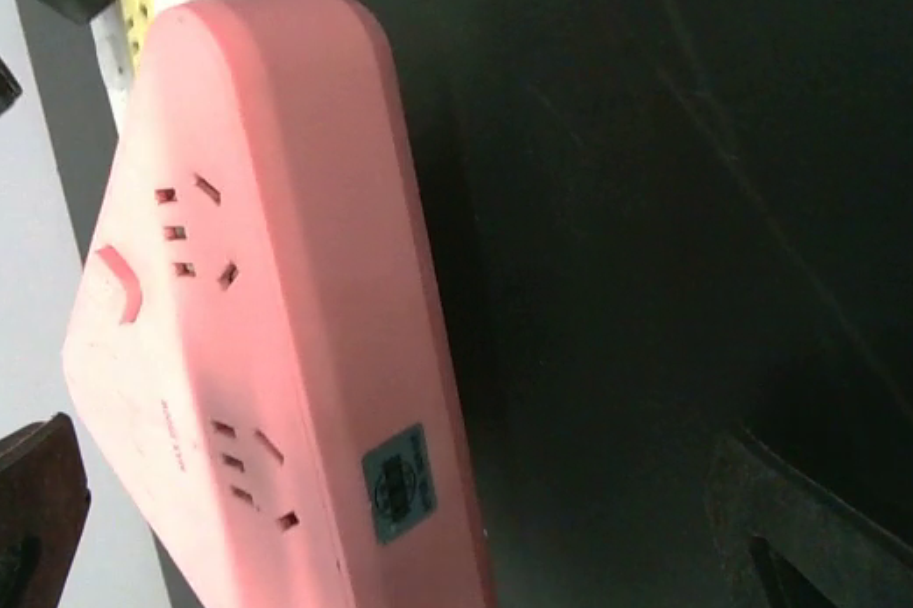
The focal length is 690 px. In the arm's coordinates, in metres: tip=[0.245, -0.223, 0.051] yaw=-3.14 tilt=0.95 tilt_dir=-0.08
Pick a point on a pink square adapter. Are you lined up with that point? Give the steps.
Pink square adapter: at (258, 361)
Spot straight below the gripper: (442, 442)
Error right in the image ≈ -0.020 m
Error up in the image ≈ 0.011 m
Image right, in the arm's axes = (cos(yaw), sin(yaw)) = (cos(-3.14), sin(-3.14)) = (-1.000, -0.002)
Image up, in the arm's axes = (-sin(yaw), cos(yaw)) = (0.002, -1.000)
Move = error right * image right + error up * image up = -0.020 * (-1.000, -0.002) + 0.011 * (0.002, -1.000) = (0.020, -0.011) m
New position = tip + move = (0.245, -0.223) + (0.020, -0.011) = (0.265, -0.234) m
Distance to move = sqrt(0.020^2 + (-0.011)^2) = 0.023 m
Lined up (within 0.02 m)? 0.023 >= 0.02, so no
